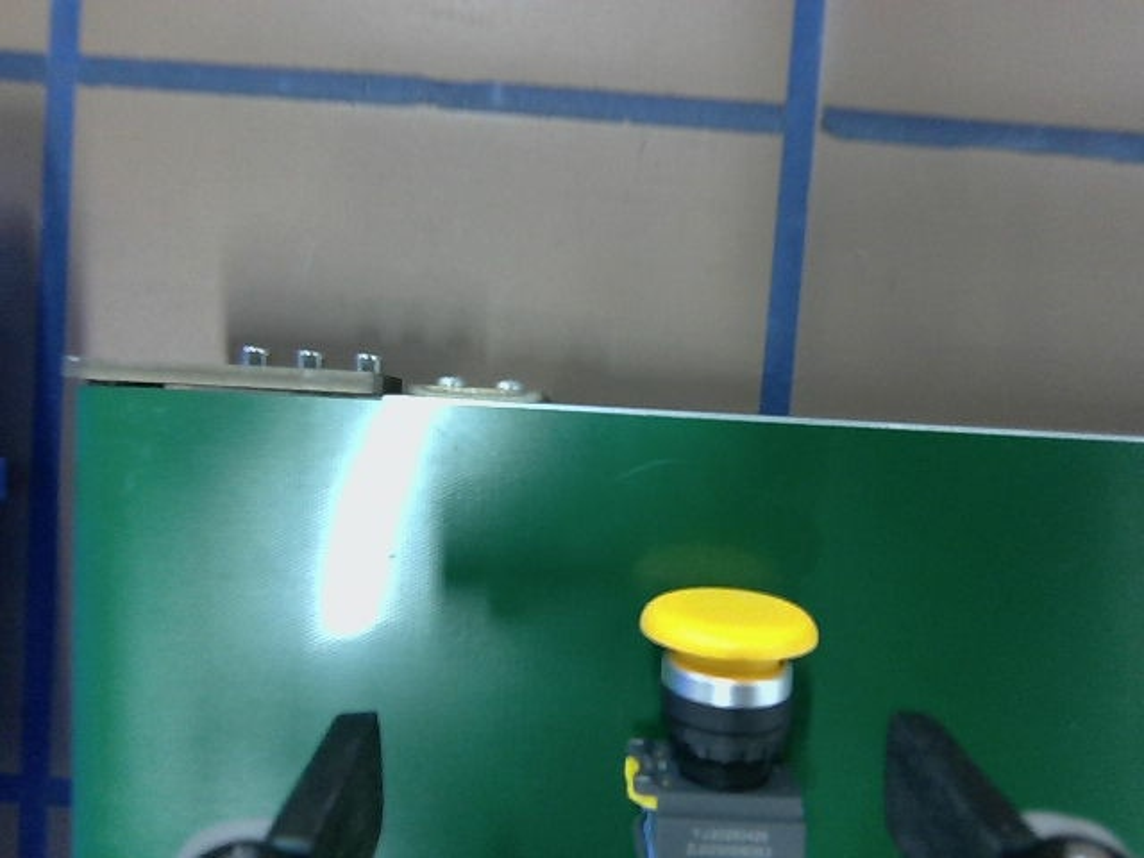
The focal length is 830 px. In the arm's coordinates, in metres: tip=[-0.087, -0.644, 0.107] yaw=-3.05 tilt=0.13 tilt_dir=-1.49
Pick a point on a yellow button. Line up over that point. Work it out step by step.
Yellow button: pixel (728, 633)
Spot straight below the gripper: (627, 662)
Offset right in the picture ≈ 0.023 m
Offset up in the picture ≈ 0.010 m
Picture right, in the arm's axes = (cos(yaw), sin(yaw)) = (cos(-3.05), sin(-3.05)) = (-0.996, -0.091)
Picture up, in the arm's axes = (-sin(yaw), cos(yaw)) = (0.091, -0.996)
Move = offset right × picture right + offset up × picture up = 0.023 × (-0.996, -0.091) + 0.010 × (0.091, -0.996) = (-0.022, -0.012) m
New position = tip + move = (-0.087, -0.644) + (-0.022, -0.012) = (-0.109, -0.656) m
Distance to move = √((-0.022)² + (-0.012)²) = 0.025 m
Lined up before the move (within 0.02 m)? 0.025 ≥ 0.02, so no
